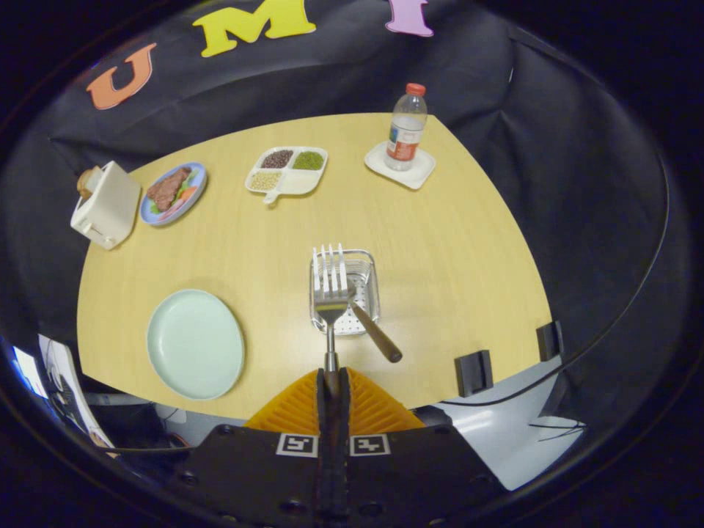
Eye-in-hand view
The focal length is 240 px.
what depth is the white square coaster near 400,169 at
In cm, please. Return JSON. Answer: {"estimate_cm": 43.7}
What's the range from the camera to the point at 261,297 in cm? Return JSON. Answer: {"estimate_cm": 34.7}
Please report the distance between the lens and the pale wooden counter near 452,257. In cm, please. Return JSON. Answer: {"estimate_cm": 37.2}
Distance of the white square coaster near 400,169 relative to the pale wooden counter near 452,257 in cm? Return JSON. Answer: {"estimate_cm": 22.8}
Depth comparison between the point at 293,208 and the point at 226,358: which is farther? Return JSON. Answer: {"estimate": "point at 293,208"}
How far is the point at 466,228 away from the point at 170,398 in cm? Return JSON. Answer: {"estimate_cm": 65.1}
Estimate the distance between the camera and the point at 435,243. In cm, please. Return JSON. Answer: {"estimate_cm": 38.4}
